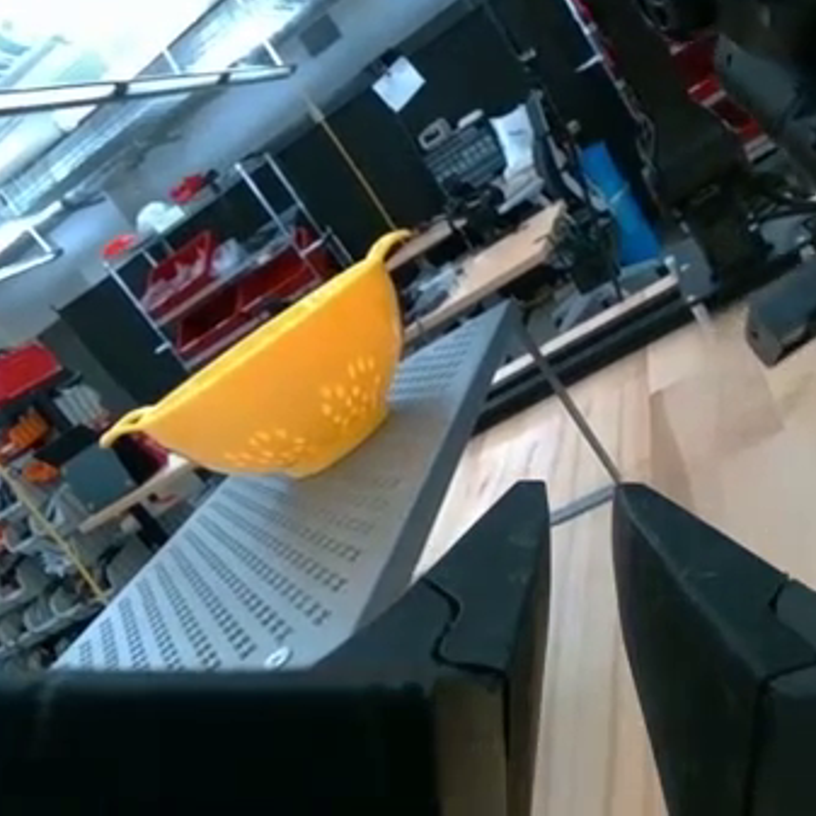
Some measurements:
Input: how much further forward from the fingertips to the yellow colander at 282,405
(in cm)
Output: It's 24 centimetres.
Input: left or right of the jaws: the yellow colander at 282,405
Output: Easy: left.
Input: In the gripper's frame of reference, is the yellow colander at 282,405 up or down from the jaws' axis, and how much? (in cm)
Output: Move 8 centimetres down.
